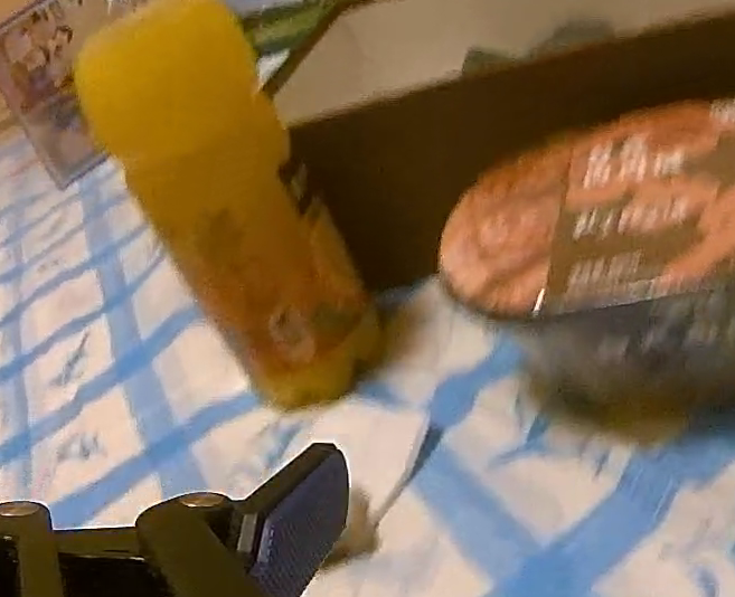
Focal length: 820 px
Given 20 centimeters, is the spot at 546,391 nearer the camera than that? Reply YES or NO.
NO
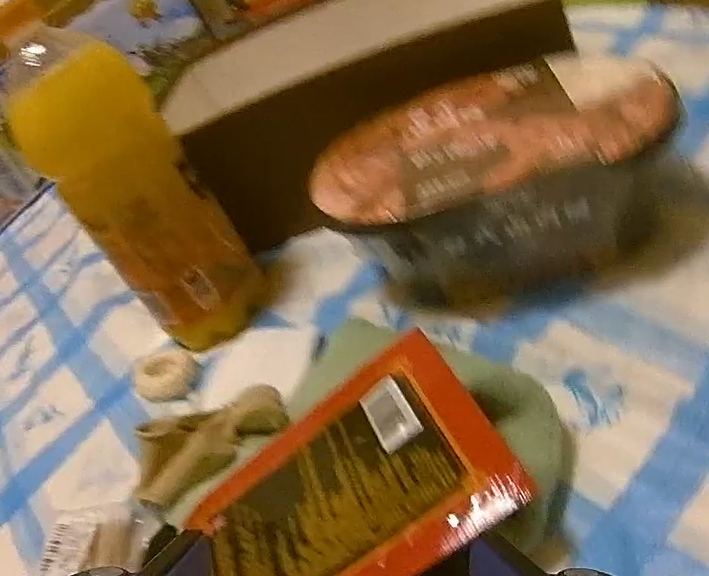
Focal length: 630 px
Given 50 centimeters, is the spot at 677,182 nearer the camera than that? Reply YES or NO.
YES
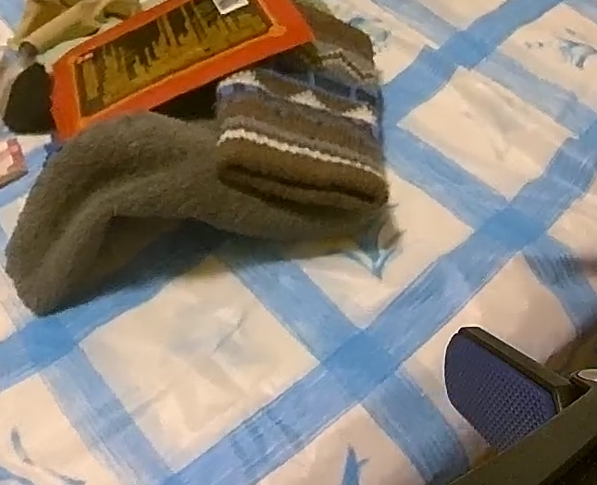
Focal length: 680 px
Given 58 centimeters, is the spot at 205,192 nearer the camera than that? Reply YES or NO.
YES
